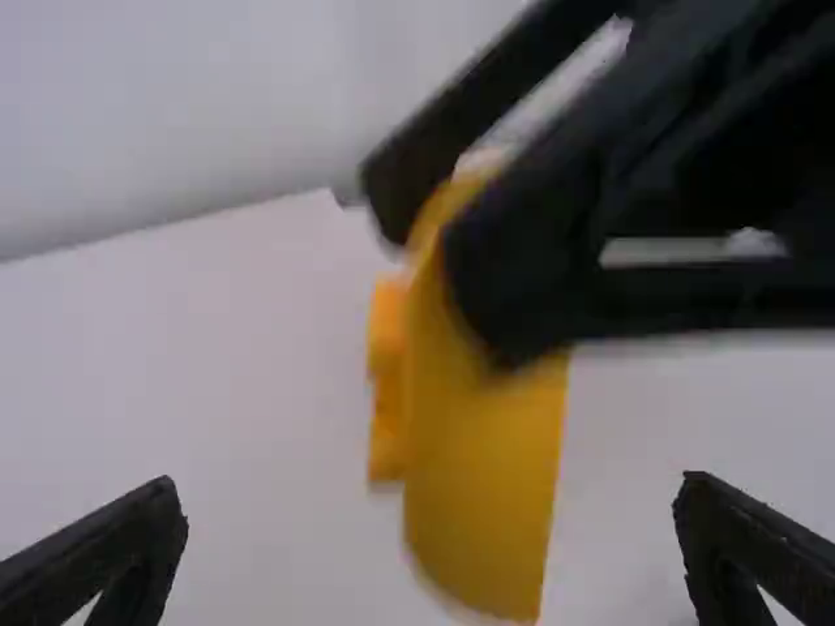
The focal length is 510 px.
**Hey, is the yellow lego block at pixel (483, 501) within 6.1 centimetres of your fingertips right now? Write 1 for yes and 0 for no.**
1

